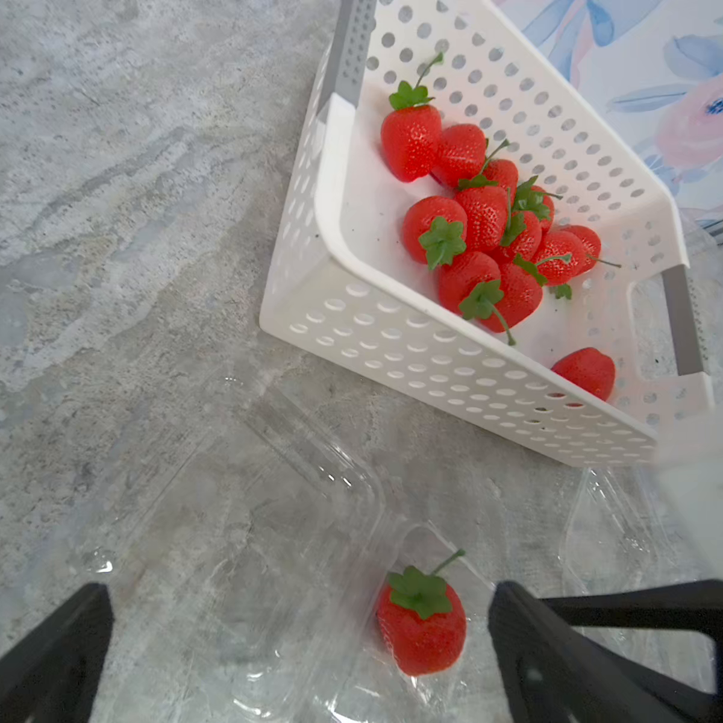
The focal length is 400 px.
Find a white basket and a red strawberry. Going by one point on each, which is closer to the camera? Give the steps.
White basket: pixel (350, 294), depth: about 14.7 cm
Red strawberry: pixel (422, 621), depth: about 17.7 cm
Depths: 14.7 < 17.7
Closer to the camera: white basket
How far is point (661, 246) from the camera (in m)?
0.309
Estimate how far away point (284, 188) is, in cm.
23.3
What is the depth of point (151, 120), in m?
0.202
